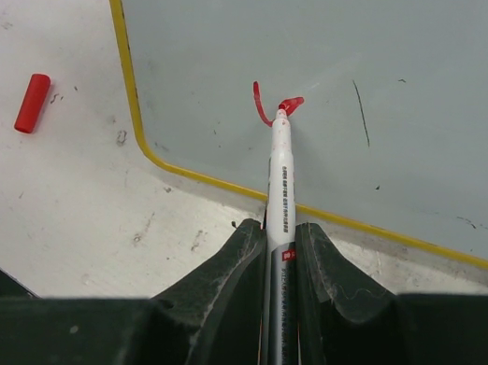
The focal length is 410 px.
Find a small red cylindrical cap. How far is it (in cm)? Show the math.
Pixel: (36, 91)
Endpoints: (22, 132), (43, 75)
Apparent size = √((43 - 22)² + (132 - 75)²) = 61 px
Physical size ≈ 4.3 cm
Depth = focal length · physical size / apparent size = 410 · 4.3 / 61 = 28.9 cm
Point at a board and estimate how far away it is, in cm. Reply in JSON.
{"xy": [485, 72], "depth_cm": 15.1}
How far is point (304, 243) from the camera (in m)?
0.12
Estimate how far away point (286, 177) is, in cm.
15.9
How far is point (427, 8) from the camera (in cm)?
14.4
